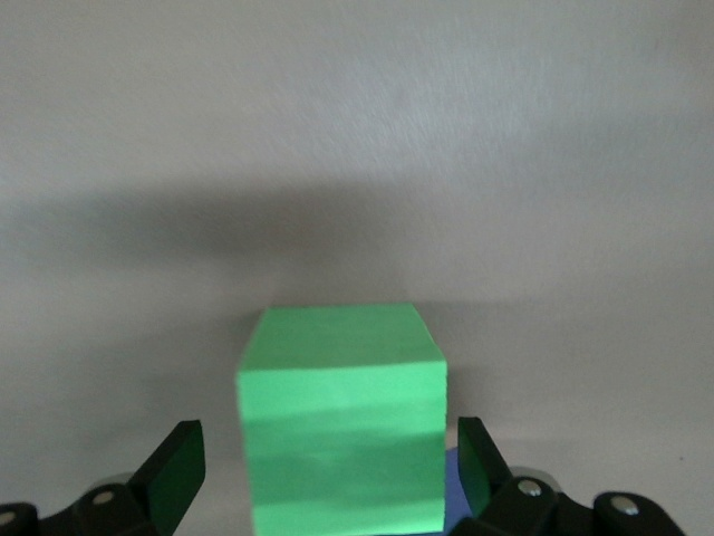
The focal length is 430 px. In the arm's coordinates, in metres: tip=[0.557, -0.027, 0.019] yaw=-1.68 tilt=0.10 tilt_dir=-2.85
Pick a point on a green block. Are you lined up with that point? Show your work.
Green block: at (340, 420)
Going straight down, the gripper lands at: (331, 427)
Offset right in the picture ~ 0.004 m
Offset up in the picture ~ 0.027 m
Picture right, in the arm's axes = (cos(yaw), sin(yaw)) = (cos(-1.68), sin(-1.68)) = (-0.109, -0.994)
Picture up, in the arm's axes = (-sin(yaw), cos(yaw)) = (0.994, -0.109)
Move = offset right * picture right + offset up * picture up = 0.004 * (-0.109, -0.994) + 0.027 * (0.994, -0.109) = (0.026, -0.007) m
Goal = tip + move = (0.557, -0.027) + (0.026, -0.007) = (0.583, -0.034) m
Length of the move = sqrt(0.026**2 + (-0.007)**2) = 0.027 m
Lined up (within 0.02 m)? 0.027 >= 0.02, so no
